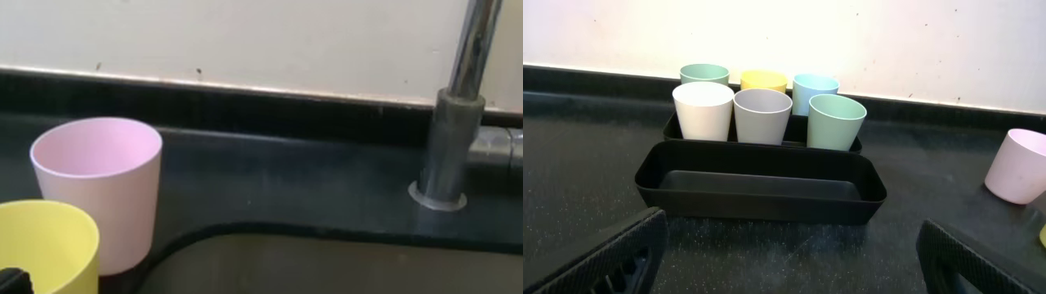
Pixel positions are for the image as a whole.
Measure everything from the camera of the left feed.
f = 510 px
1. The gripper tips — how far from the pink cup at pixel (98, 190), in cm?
21.5 centimetres
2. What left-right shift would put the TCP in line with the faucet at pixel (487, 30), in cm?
Right 14.8 centimetres
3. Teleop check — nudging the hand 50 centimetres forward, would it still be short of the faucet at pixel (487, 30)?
No
